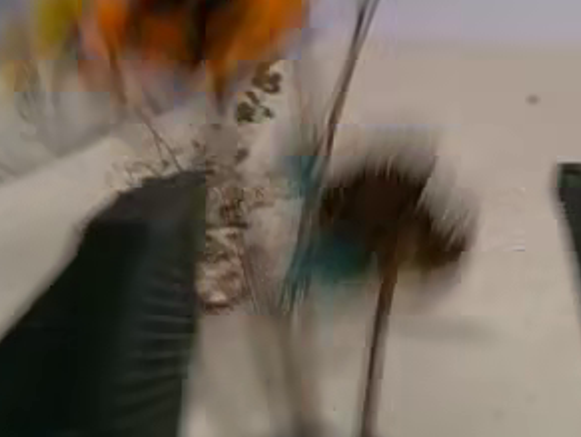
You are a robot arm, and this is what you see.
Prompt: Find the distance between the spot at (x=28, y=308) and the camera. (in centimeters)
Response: I'd estimate 7.3 centimeters.

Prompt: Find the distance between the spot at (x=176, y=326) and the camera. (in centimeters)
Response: I'd estimate 8.4 centimeters.

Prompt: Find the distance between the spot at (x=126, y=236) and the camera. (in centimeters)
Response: I'd estimate 8.0 centimeters.

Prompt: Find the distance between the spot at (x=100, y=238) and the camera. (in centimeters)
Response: I'd estimate 8.0 centimeters.

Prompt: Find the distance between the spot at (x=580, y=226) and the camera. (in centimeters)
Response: I'd estimate 9.5 centimeters.

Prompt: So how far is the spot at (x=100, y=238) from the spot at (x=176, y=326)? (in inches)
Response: About 0.5 inches.

